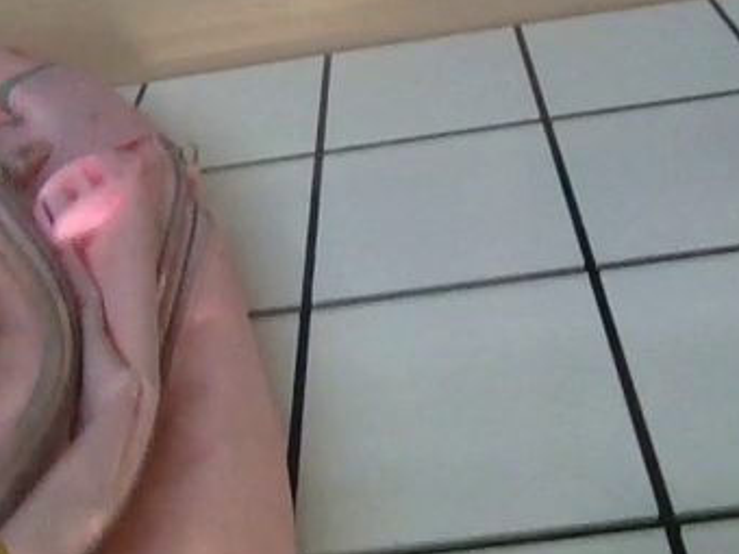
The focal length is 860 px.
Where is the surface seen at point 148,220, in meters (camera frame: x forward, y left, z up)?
(0.271, 0.068, 0.018)

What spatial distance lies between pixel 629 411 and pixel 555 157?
5.34 inches

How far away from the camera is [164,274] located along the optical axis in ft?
0.840

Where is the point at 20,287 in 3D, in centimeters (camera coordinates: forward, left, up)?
(23.9, 9.5, -0.3)

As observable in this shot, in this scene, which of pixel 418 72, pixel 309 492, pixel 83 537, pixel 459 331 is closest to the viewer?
pixel 83 537

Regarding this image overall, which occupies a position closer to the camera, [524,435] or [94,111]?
[524,435]

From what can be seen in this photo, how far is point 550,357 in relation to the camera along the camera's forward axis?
0.264m

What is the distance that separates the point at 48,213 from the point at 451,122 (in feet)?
0.583

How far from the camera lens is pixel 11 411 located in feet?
0.673

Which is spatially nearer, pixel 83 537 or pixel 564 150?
pixel 83 537

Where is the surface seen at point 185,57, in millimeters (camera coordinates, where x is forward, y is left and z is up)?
(486, 103, 123)

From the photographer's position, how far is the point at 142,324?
226mm

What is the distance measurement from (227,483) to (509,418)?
0.086 metres

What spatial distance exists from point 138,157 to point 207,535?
0.489 ft

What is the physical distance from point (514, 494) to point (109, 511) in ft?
0.341

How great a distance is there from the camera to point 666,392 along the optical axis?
24.6 centimetres

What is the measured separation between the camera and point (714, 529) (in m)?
0.211

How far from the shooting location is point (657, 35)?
406mm

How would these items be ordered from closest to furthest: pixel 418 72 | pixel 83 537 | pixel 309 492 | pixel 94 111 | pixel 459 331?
1. pixel 83 537
2. pixel 309 492
3. pixel 459 331
4. pixel 94 111
5. pixel 418 72

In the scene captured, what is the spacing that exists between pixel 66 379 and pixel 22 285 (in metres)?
0.042

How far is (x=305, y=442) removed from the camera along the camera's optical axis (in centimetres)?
25.6

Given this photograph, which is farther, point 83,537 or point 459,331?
point 459,331

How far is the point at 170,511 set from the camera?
19.9 centimetres
